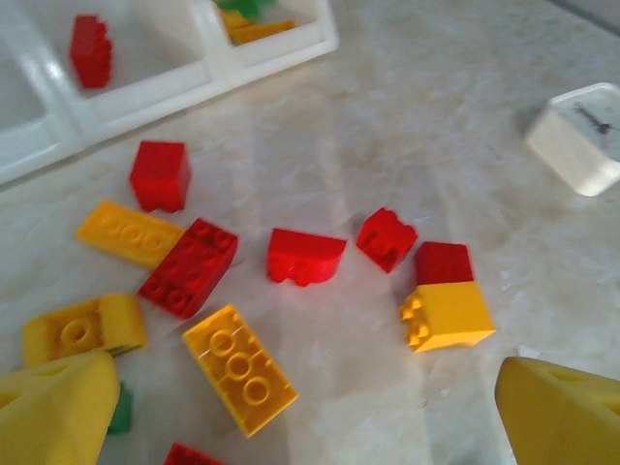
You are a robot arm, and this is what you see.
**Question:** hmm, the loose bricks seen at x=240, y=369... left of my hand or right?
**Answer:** Easy: left.

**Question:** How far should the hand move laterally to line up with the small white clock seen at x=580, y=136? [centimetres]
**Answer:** 22.1 cm to the right, approximately.

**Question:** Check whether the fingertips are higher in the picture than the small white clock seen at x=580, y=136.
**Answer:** No.

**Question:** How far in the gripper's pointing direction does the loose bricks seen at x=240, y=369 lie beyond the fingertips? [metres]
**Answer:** 0.082 m ahead.

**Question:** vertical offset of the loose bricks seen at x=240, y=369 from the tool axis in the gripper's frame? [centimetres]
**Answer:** The gripper should go 8.2 cm down.

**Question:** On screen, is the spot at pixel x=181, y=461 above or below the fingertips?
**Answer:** In the photo, the spot at pixel x=181, y=461 is below the fingertips.

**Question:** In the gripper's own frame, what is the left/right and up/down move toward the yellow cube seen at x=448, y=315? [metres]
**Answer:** You'd move 0.081 m to the right and 0.064 m down.

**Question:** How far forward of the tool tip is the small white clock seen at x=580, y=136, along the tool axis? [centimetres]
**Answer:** 24.1 cm ahead.

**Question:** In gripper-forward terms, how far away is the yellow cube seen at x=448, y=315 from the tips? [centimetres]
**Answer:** I'd say 10.6 cm.

